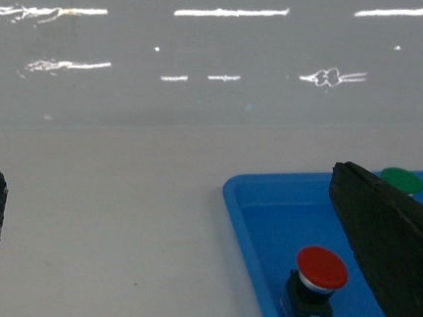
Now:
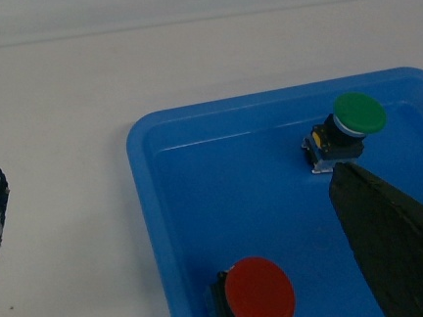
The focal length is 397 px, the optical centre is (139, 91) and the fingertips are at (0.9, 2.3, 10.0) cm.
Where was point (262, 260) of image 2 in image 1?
[322, 249]
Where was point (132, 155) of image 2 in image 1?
[227, 196]
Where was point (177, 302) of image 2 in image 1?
[263, 297]
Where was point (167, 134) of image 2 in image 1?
[252, 191]
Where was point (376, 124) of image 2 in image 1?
[414, 188]
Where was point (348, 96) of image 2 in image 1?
[391, 169]
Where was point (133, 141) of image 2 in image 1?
[228, 188]
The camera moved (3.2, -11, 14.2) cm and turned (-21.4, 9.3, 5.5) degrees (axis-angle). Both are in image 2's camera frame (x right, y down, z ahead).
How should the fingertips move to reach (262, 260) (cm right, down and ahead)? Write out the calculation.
Same point in image 1: (322, 249)
Lens distortion: small
Corrected for the turn = (322, 249) rotated by (21.4, -9.3, -5.5) degrees = (245, 76)
Disparity in y = 76 - 260 = -184 px
Pixels from centre = 76 - 91 = -15 px
Depth = (focal length × move down - pixels from centre × move ahead) / disparity = (397 × (-11) - (-15) × 14.2) / (-184) = (-4367 - (-213)) / (-184) = -4154 / (-184) = 22.6 cm
Right of the camera ≈ 7.1 cm
Down from the camera ≈ 9.8 cm
Offset = (right, down, depth) - fingertips = (7.1, 9.8, 22.6) - (0.9, 2.3, 10.0) = (6.2, 7.5, 12.6) cm
Between the fingers? no
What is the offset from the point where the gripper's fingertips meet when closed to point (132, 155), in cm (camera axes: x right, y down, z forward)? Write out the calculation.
Same point in image 1: (227, 196)
Lens distortion: small
Corrected for the turn = (227, 196) rotated by (21.4, -9.3, -5.5) degrees = (161, 39)
Disparity in y = 39 - 155 = -116 px
Pixels from centre = 39 - 91 = -52 px
Depth = (focal length × move down - pixels from centre × move ahead) / disparity = (397 × (-11) - (-52) × 14.2) / (-116) = (-4367 - (-738.4)) / (-116) = -3628.6 / (-116) = 31.3 cm
Right of the camera = (x - centre x) × depth / focal length = (132 - 139) × 31.3 / 397 = -0.6 cm
Down from the camera = (y - centre y) × depth / focal length = (155 - 91) × 31.3 / 397 = 5.0 cm
Offset = (right, down, depth) - fingertips = (-0.6, 5.0, 31.3) - (0.9, 2.3, 10.0) = (-1.5, 2.7, 21.3) cm
Between the fingers? no
